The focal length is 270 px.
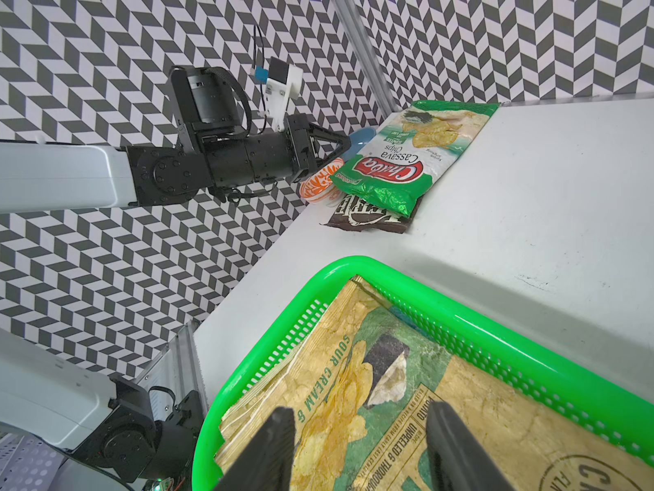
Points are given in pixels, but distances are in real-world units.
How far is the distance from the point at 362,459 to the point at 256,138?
35.2 centimetres

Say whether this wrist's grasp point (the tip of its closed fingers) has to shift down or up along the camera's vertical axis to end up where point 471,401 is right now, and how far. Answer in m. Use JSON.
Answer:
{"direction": "down", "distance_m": 0.042}

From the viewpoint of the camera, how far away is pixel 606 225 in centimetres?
26.9

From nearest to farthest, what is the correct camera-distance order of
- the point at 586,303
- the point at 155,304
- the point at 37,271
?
the point at 586,303
the point at 37,271
the point at 155,304

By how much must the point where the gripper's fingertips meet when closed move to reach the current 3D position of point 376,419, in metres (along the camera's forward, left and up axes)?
(0.109, -0.032, -0.070)

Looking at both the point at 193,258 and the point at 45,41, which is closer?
the point at 45,41

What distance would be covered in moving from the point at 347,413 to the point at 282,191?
0.534 meters

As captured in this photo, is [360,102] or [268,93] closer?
[268,93]

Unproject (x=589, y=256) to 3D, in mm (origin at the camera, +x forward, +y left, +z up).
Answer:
(261, -265, -10)

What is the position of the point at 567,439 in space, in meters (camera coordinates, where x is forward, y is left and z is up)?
(0.136, -0.129, -0.097)

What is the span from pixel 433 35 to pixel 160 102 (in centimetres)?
51.4

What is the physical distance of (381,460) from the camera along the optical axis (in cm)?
18.5

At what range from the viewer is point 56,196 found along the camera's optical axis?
269 millimetres

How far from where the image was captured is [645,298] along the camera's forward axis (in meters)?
0.217

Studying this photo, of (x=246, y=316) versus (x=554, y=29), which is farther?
(x=246, y=316)

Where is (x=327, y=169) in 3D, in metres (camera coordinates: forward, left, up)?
(0.616, -0.005, 0.157)

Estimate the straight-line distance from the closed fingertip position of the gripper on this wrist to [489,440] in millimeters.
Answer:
124

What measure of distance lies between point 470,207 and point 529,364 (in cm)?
26.1

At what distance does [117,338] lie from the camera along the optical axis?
59.6 cm

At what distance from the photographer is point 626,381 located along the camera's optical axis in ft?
0.638

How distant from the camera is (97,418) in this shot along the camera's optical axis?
31.2cm

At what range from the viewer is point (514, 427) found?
0.152m

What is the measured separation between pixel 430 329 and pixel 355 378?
0.080m

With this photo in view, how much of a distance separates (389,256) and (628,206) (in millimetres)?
266

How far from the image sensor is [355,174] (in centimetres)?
51.3

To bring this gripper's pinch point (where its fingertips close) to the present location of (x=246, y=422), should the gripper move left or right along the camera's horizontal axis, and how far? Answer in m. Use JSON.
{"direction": "left", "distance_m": 0.087}

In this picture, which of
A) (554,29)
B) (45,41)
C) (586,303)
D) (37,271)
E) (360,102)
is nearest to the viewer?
(586,303)
